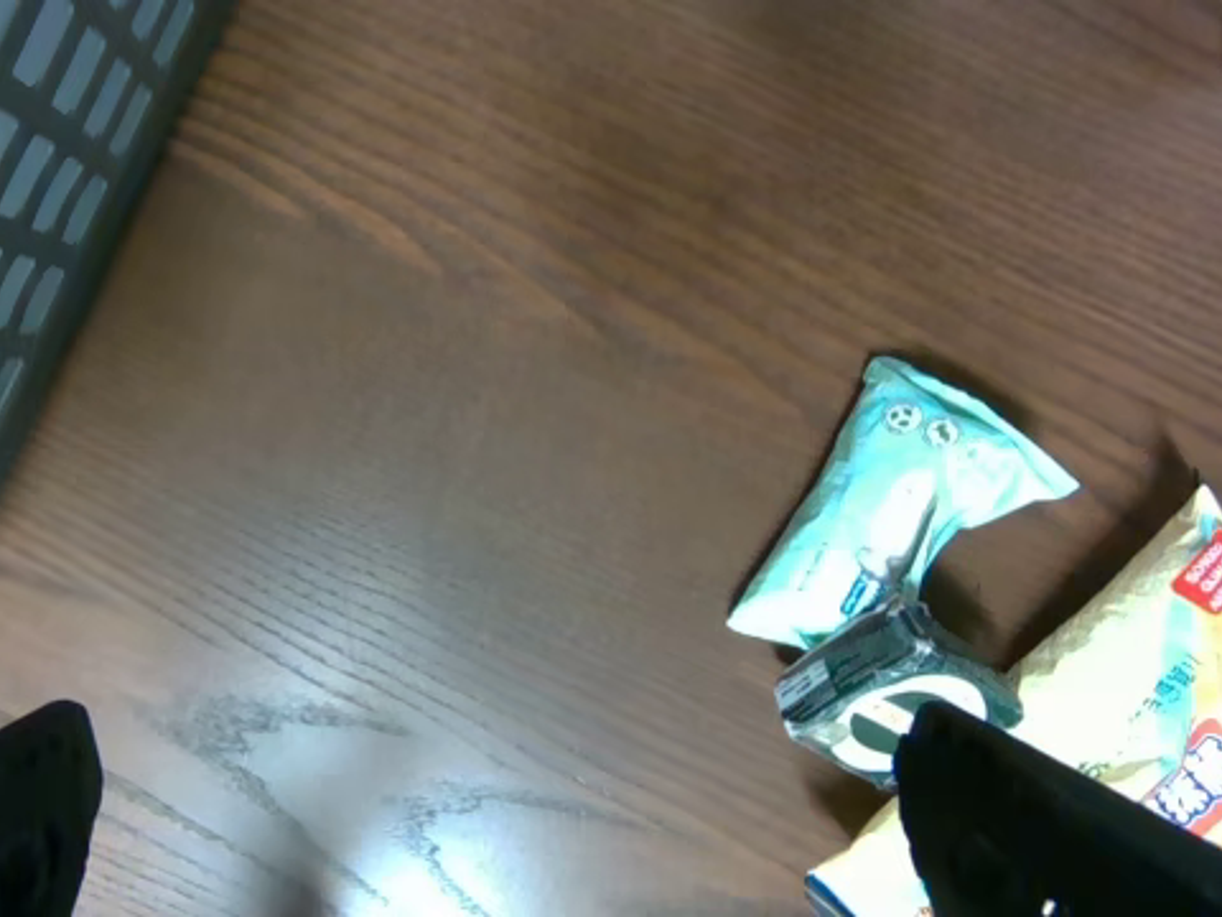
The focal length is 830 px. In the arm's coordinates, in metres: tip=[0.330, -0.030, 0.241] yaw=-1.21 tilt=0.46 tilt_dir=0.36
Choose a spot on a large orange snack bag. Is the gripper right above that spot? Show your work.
Large orange snack bag: at (1154, 686)
Where the gripper would land: (486, 546)
Gap right in the picture ≈ 0.237 m
Gap up in the picture ≈ -0.042 m
Picture right, in the arm's axes = (cos(yaw), sin(yaw)) = (cos(-1.21), sin(-1.21)) = (0.353, -0.936)
Picture up, in the arm's axes = (-sin(yaw), cos(yaw)) = (0.936, 0.353)
Move = gap right × picture right + gap up × picture up = 0.237 × (0.353, -0.936) + (-0.042) × (0.936, 0.353) = (0.044, -0.237) m
New position = tip + move = (0.330, -0.030) + (0.044, -0.237) = (0.374, -0.267) m
Length of the move = √(0.044² + (-0.237)²) = 0.241 m
Lined up (within 0.02 m)? 0.241 ≥ 0.02, so no
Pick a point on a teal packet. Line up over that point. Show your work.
Teal packet: at (933, 469)
Where the gripper would land: (486, 546)
Gap right in the picture ≈ 0.168 m
Gap up in the picture ≈ 0.034 m
Picture right, in the arm's axes = (cos(yaw), sin(yaw)) = (cos(-1.21), sin(-1.21)) = (0.353, -0.936)
Picture up, in the arm's axes = (-sin(yaw), cos(yaw)) = (0.936, 0.353)
Move = gap right × picture right + gap up × picture up = 0.168 × (0.353, -0.936) + 0.034 × (0.936, 0.353) = (0.091, -0.145) m
New position = tip + move = (0.330, -0.030) + (0.091, -0.145) = (0.421, -0.175) m
Length of the move = √(0.091² + (-0.145)²) = 0.171 m
Already lined up (within 0.02 m)? 0.171 ≥ 0.02, so no
